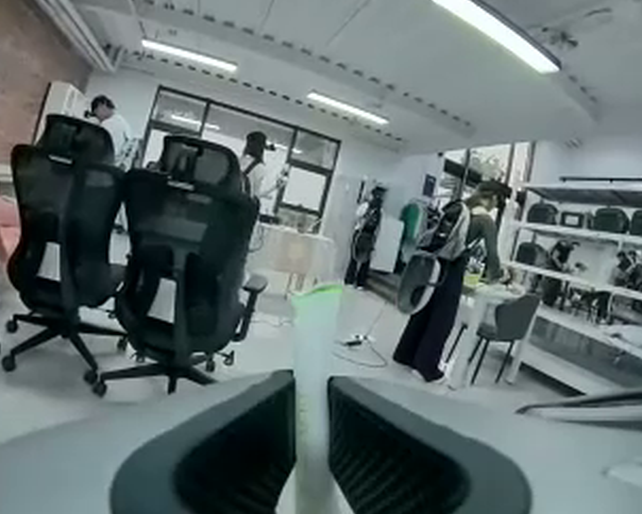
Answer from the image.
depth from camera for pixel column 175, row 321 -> 110.6 centimeters, roughly.
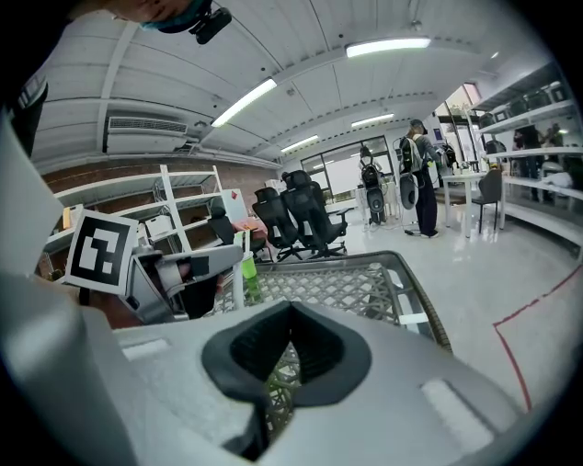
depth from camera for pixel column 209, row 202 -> 272.9 centimeters, roughly.
